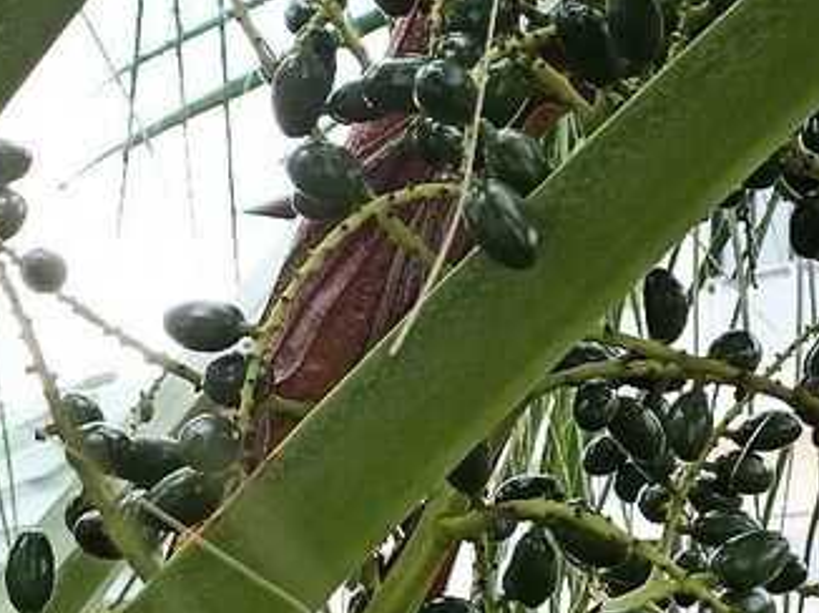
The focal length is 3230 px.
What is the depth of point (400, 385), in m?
0.66
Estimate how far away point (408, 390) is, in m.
0.66
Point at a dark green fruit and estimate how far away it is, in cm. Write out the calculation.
Pixel: (302, 89)
Edge pixels: (290, 136), (312, 46)
Span in the image = sqrt((312 - 290)^2 + (136 - 46)^2) = 93 px
True span: about 2.1 cm
Distance from the camera = focal length * true span / span in the image = 3230 * 2.1 / 93 = 72.9 cm
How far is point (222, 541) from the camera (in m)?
0.67
